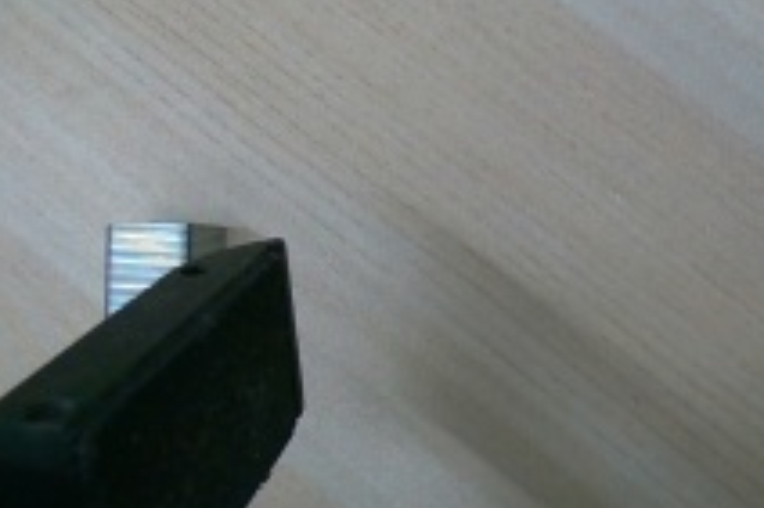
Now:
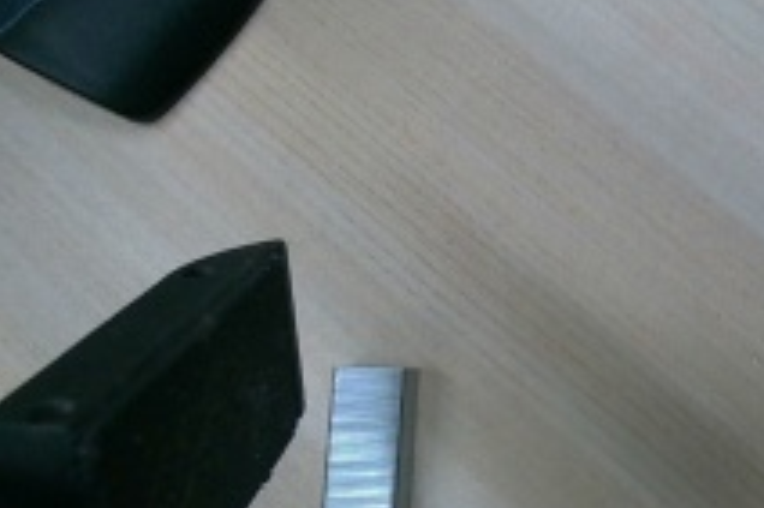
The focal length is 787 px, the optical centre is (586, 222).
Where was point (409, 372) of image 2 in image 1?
[200, 228]
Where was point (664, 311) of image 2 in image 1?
[509, 145]
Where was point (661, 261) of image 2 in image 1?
[503, 85]
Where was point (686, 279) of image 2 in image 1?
[534, 105]
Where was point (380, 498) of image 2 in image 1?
hidden
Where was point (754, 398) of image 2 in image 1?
[617, 241]
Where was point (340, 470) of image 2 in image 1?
hidden
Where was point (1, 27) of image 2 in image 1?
out of view
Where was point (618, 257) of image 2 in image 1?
[452, 83]
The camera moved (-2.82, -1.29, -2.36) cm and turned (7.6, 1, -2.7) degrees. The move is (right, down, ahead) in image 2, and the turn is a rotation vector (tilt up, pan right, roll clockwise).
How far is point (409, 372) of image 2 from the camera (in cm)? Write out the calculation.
Same point in image 1: (200, 228)
Lens distortion: small
Corrected for the turn = (200, 228) rotated by (-7.6, -1, 2.7) degrees = (177, 315)
Disparity in x = 177 - 409 = -232 px
Pixels from centre = 177 - 586 = -409 px
Depth = (focal length × move right - pixels from centre × move ahead) / disparity = (787 × (-2.82) - (-409) × (-2.36)) / (-232) = (-2219.34 - 965.24) / (-232) = -3184.58 / (-232) = 13.7 cm
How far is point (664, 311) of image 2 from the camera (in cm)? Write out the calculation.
Same point in image 1: (509, 145)
Lens distortion: small
Corrected for the turn = (509, 145) rotated by (-7.6, -1, 2.7) degrees = (497, 246)
Disparity in x = 497 - 664 = -167 px
Pixels from centre = 497 - 586 = -89 px
Depth = (focal length × move right - pixels from centre × move ahead) / disparity = (787 × (-2.82) - (-89) × (-2.36)) / (-167) = (-2219.34 - 210.04) / (-167) = -2429.38 / (-167) = 14.5 cm
